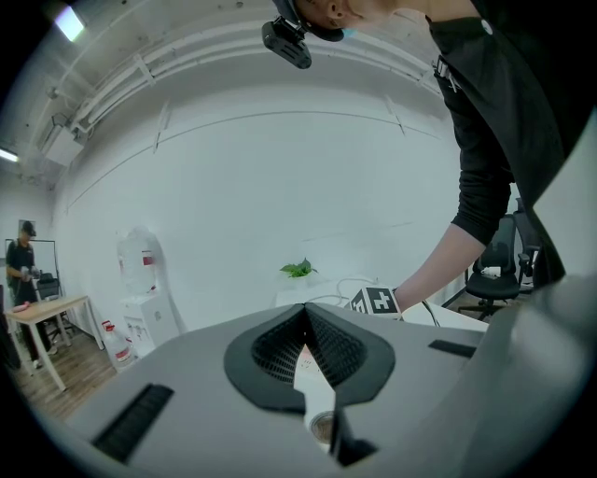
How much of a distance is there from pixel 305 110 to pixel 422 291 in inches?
57.59

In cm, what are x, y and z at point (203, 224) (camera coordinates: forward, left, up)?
(87.2, 67.8, 9.1)

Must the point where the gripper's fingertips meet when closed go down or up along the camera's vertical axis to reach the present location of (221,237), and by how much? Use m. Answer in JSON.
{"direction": "up", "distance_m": 0.053}

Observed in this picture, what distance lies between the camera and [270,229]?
93.0 cm

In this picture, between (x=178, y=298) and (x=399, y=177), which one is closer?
(x=178, y=298)

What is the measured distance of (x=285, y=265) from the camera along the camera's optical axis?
933 mm

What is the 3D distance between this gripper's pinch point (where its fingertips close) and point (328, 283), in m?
0.877

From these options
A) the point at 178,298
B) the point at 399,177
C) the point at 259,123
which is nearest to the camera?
the point at 178,298

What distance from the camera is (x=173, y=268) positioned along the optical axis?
2.714 ft

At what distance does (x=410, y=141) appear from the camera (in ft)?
3.740

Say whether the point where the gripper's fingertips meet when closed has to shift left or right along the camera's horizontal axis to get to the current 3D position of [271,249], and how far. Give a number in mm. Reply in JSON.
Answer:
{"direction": "left", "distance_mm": 200}

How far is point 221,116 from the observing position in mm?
901

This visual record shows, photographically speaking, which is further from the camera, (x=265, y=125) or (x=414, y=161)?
(x=414, y=161)

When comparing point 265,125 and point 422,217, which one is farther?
point 422,217

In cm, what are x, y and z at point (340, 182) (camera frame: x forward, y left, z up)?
(100.4, -30.3, 41.6)

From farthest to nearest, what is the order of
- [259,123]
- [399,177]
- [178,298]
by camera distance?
[399,177], [259,123], [178,298]

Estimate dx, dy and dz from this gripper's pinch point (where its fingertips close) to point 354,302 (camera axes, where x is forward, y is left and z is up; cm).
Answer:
(13.9, -9.5, -7.4)

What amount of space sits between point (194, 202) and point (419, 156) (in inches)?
85.85

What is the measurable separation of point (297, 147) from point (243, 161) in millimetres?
413

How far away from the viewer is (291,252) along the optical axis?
0.942m

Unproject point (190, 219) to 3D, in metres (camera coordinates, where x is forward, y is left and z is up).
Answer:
(0.860, 0.790, 0.127)

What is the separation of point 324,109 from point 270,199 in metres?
0.999

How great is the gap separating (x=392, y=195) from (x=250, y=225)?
1168 mm

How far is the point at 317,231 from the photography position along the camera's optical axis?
0.969 m

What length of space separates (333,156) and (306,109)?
53.5 centimetres

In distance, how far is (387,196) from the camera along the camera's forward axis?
41.57 inches

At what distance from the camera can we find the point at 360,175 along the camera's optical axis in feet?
3.374
